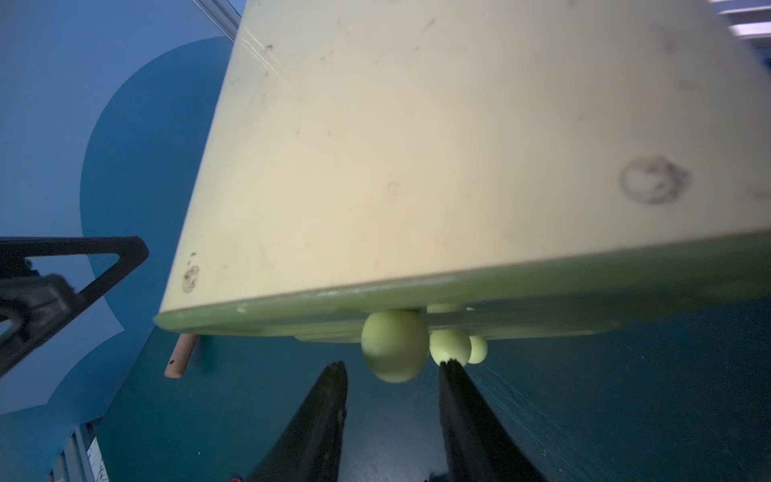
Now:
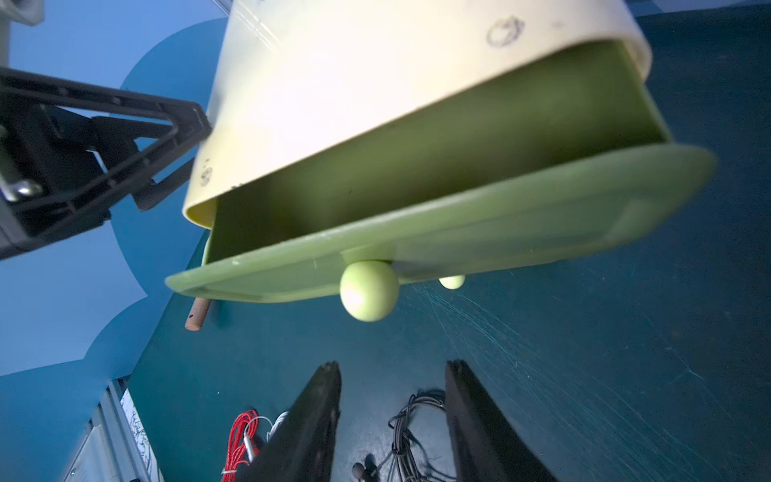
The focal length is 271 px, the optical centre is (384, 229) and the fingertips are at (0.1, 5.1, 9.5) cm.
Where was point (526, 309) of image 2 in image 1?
[554, 385]
